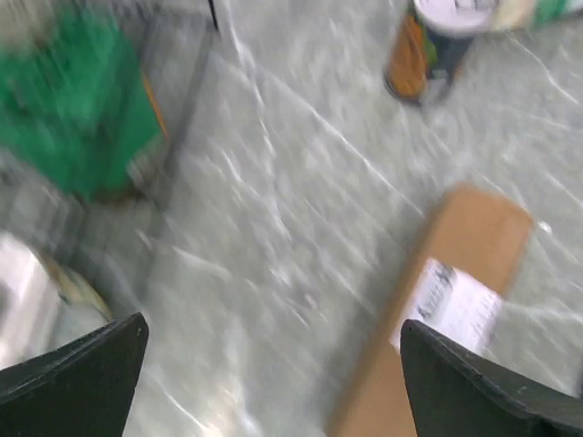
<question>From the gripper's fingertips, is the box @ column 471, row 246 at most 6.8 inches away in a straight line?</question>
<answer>no</answer>
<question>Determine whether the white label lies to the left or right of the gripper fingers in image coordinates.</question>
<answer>right</answer>
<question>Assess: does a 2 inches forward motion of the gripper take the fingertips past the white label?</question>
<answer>no</answer>
